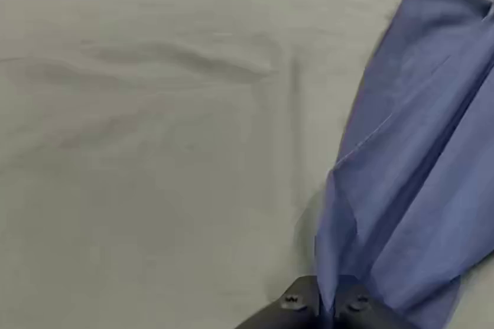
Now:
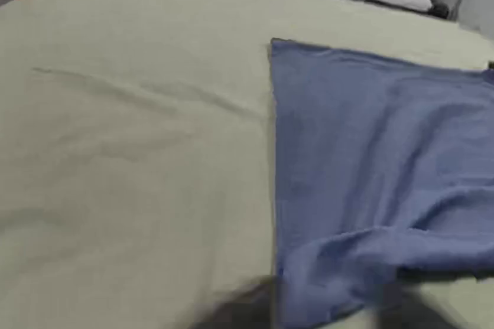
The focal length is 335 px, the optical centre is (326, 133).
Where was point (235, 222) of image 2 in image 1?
[194, 282]
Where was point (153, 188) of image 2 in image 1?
[69, 220]
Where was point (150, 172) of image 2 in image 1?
[69, 190]
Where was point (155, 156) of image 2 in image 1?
[81, 160]
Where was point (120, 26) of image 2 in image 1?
out of view
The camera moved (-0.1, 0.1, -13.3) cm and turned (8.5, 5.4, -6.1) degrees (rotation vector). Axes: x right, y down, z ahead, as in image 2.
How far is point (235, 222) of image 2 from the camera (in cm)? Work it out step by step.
Same point in image 1: (194, 282)
Lens distortion: too large to triangulate
Depth ≈ 23.0 cm
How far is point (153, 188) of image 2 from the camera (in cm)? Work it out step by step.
Same point in image 1: (69, 220)
Lens distortion: too large to triangulate
Depth ≈ 23.8 cm
